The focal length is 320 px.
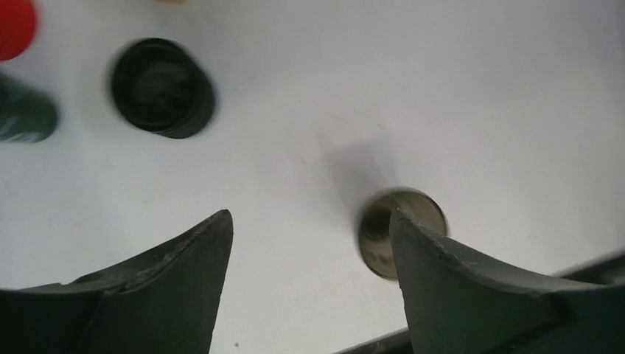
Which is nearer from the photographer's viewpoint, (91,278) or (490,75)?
(91,278)

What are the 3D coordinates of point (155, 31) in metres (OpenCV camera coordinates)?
(-0.196, -0.181, 0.388)

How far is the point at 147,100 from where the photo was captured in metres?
0.33

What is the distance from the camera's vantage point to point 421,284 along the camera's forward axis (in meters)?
0.11

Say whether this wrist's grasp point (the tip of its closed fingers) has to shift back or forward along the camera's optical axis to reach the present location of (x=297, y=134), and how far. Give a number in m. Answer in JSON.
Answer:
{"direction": "forward", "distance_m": 0.242}

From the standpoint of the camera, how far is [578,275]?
40.1 cm

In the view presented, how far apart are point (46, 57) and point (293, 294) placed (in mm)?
418

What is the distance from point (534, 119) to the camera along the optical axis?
0.40m

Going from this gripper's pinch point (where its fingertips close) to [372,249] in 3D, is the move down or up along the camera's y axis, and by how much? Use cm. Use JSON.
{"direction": "down", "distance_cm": 4.9}

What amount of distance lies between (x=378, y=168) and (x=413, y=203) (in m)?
0.11

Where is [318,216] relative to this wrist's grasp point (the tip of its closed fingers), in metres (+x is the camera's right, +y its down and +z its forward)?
(0.006, 0.029, 0.241)

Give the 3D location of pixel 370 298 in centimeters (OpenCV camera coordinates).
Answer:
(7.0, 14.9, 39.2)

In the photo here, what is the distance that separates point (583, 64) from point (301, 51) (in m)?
0.36

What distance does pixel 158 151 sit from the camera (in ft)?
1.26

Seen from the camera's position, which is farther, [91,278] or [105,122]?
[105,122]

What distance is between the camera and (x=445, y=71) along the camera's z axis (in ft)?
1.30

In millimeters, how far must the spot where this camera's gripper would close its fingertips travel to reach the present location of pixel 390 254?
172

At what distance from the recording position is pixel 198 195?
0.39 m

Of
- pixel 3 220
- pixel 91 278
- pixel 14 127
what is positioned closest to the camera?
pixel 91 278

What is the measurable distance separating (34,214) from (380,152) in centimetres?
42.9

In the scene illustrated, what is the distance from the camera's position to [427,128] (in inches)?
15.59

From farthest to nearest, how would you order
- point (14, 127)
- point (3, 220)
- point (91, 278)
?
1. point (3, 220)
2. point (14, 127)
3. point (91, 278)

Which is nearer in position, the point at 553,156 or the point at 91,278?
the point at 91,278

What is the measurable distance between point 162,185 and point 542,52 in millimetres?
507

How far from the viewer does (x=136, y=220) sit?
384mm

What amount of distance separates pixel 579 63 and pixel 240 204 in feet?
1.53

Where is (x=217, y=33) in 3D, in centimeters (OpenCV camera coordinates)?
(-11.9, -17.9, 39.0)
